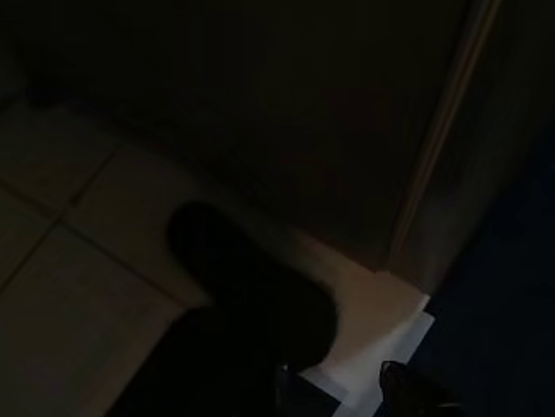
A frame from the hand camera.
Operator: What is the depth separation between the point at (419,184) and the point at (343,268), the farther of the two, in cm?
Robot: Depth difference is 19.2 cm.
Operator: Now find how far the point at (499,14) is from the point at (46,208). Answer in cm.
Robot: Around 46.7 cm, point to point.
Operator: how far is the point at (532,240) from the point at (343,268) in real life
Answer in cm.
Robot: Straight line: 15.9 cm.
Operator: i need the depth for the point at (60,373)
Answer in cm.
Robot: Roughly 56.2 cm from the viewpoint.
